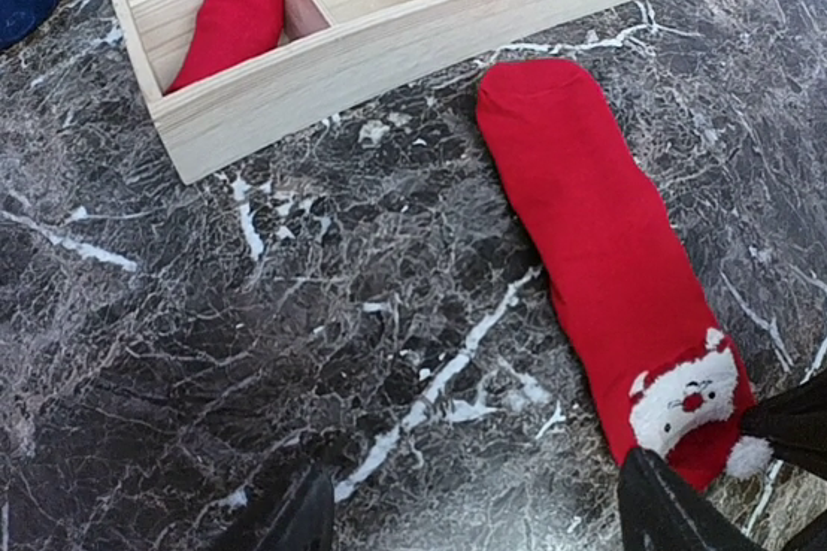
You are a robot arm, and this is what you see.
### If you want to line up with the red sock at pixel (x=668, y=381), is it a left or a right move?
Right.

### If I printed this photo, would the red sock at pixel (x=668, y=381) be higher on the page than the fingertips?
Yes.

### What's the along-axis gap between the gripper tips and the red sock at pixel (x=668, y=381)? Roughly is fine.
10 centimetres.

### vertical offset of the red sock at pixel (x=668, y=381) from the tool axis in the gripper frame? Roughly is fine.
7 centimetres down.

